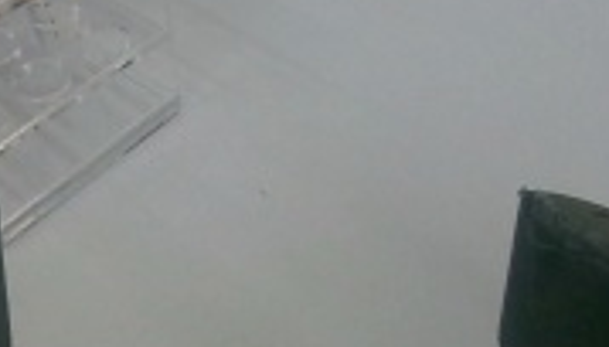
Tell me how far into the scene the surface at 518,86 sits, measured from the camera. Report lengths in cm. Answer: 26.3 cm
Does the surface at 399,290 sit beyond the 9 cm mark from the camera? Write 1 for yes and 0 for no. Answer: 1
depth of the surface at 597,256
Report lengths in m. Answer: 0.087 m
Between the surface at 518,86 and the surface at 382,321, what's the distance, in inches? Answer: 4.2 in
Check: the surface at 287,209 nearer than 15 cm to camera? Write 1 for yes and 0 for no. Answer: 0
